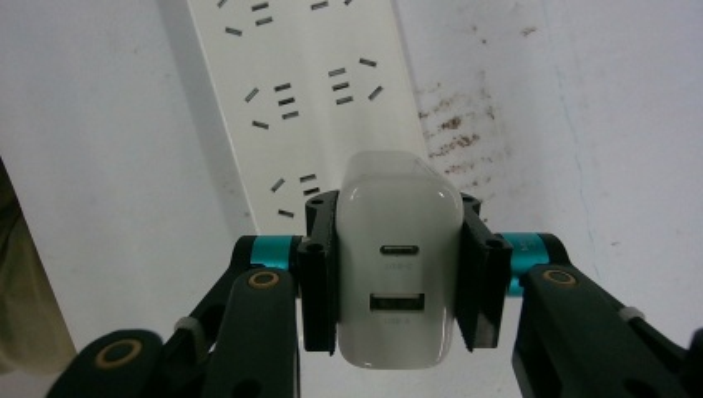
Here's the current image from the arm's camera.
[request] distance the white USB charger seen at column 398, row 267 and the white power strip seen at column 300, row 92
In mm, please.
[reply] about 104 millimeters
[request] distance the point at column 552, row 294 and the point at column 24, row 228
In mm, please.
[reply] about 264 millimeters
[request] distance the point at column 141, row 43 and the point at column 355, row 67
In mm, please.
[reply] about 116 millimeters
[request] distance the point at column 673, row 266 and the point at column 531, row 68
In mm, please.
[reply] about 136 millimeters
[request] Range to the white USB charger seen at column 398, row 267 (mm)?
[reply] about 86 millimeters
